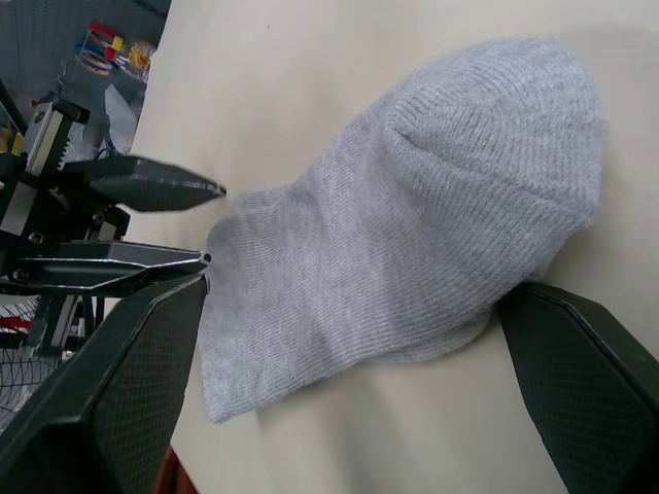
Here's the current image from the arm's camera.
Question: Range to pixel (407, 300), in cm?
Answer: About 9.6 cm.

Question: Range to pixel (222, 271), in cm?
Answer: About 19.1 cm.

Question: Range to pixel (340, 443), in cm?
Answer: About 13.5 cm.

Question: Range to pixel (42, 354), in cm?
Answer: About 15.4 cm.

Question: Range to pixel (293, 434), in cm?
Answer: About 15.7 cm.

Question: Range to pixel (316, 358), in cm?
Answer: About 12.4 cm.

